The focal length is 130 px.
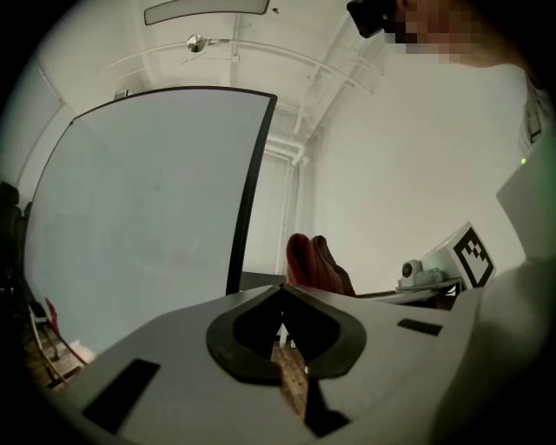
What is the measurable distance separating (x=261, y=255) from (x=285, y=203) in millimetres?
803

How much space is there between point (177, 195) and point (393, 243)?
3.919 feet

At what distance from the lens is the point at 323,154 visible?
6.461 ft

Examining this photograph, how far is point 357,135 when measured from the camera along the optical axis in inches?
49.03

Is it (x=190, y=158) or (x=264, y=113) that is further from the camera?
(x=264, y=113)

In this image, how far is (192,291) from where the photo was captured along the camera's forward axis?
0.168 meters

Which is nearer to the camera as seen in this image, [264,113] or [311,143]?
[264,113]

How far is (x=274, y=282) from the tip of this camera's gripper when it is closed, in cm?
159.7

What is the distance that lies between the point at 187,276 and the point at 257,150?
0.849 ft

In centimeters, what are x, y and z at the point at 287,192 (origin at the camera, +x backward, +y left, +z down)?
(-195.2, -12.0, -43.6)

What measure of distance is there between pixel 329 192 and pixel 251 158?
1.644 metres

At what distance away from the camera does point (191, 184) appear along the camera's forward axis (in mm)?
203

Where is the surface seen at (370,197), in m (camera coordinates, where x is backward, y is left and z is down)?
(-1.044, -0.830, -0.214)

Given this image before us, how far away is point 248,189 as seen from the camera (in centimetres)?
22.0

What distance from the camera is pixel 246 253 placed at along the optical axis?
5.407ft

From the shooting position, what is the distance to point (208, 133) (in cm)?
23.0

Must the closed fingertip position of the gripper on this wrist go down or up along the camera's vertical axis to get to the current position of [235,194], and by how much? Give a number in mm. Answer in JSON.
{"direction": "up", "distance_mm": 99}

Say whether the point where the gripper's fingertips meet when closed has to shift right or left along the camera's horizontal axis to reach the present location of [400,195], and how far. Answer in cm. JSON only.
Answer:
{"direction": "right", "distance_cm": 88.9}

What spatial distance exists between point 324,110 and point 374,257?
2113 mm

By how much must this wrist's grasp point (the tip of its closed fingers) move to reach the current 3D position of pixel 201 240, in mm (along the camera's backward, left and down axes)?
(-79, 131, -23)

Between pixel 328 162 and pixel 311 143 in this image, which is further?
pixel 311 143

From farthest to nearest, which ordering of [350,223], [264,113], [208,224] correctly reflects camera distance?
[350,223] → [264,113] → [208,224]

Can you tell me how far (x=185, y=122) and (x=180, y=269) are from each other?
32.3 cm

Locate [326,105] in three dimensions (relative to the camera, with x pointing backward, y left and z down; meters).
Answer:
(-1.518, -0.701, -1.729)

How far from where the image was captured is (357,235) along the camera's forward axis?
3.721 ft

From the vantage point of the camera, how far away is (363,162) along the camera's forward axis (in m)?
1.155

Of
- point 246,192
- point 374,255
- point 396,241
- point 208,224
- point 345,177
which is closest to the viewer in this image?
point 208,224
